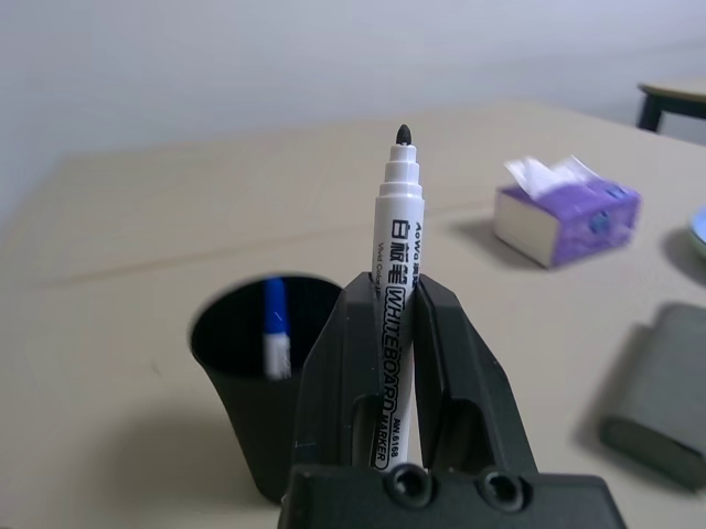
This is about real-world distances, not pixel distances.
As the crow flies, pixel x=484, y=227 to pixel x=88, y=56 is 89.3 cm.
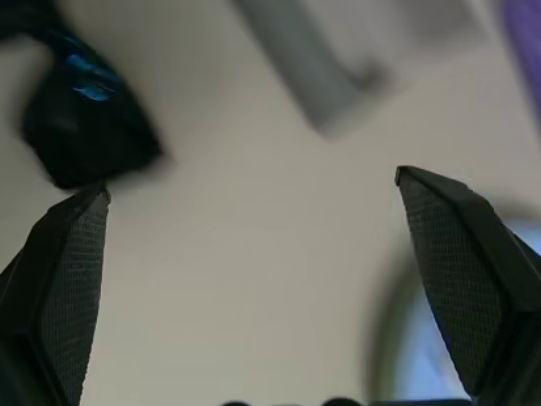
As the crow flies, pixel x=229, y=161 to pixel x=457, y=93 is 15.1 cm.
